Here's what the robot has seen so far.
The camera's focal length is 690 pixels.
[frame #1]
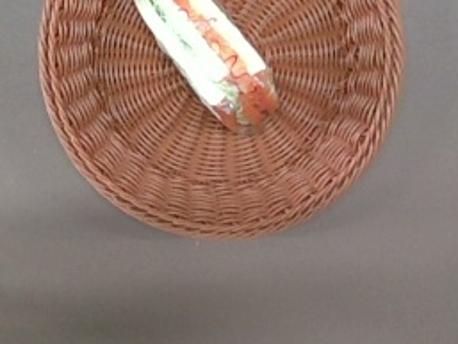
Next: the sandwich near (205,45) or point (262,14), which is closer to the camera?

the sandwich near (205,45)

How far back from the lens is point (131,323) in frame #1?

25.9 inches

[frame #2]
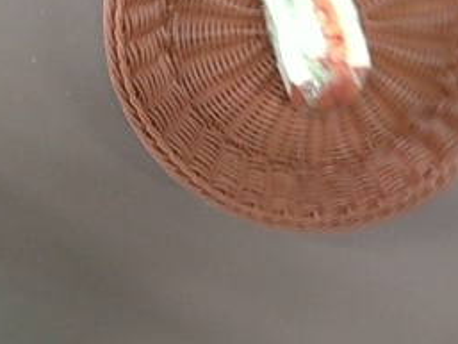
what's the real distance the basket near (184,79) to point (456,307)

11.8 inches

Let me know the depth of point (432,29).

20.2 inches

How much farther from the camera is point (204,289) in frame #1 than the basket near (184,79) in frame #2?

4.5 inches

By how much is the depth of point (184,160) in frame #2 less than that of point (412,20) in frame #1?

3.5 inches

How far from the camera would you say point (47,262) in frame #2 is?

23.8 inches

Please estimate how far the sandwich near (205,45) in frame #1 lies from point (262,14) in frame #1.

4.0 inches

